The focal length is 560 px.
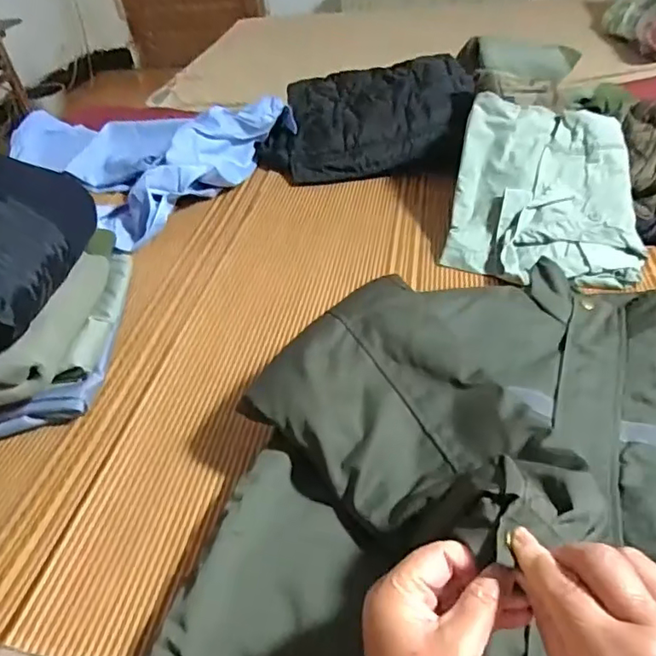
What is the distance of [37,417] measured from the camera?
0.61 meters

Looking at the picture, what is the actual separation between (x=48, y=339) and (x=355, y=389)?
12.74 inches

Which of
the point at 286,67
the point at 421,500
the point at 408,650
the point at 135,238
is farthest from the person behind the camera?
the point at 286,67

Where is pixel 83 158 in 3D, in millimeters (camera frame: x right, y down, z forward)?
(-476, -330, 1081)

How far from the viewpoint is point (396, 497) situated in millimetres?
465

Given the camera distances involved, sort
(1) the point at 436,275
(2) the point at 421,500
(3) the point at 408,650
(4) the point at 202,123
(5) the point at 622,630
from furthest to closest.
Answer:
(4) the point at 202,123 > (1) the point at 436,275 > (2) the point at 421,500 > (3) the point at 408,650 > (5) the point at 622,630

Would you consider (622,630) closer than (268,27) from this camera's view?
Yes

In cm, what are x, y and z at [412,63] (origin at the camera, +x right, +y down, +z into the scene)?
(16.6, -51.9, 109.0)

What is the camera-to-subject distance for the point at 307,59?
1.57 m

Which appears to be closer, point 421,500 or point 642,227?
point 421,500

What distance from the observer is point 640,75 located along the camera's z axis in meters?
1.19

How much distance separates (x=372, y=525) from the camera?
0.45 metres

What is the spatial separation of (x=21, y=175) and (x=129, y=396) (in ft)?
1.01

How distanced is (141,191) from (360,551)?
2.101 feet

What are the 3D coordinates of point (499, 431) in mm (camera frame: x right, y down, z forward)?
(144, 87, 474)

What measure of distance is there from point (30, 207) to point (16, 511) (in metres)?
0.34

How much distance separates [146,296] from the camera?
790 mm

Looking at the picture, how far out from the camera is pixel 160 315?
757mm

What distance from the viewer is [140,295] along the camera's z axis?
79.3 cm

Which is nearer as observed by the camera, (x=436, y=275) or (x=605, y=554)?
(x=605, y=554)

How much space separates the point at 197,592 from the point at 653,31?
1488mm

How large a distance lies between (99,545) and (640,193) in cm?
84.6

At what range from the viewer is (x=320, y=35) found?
1.64 m
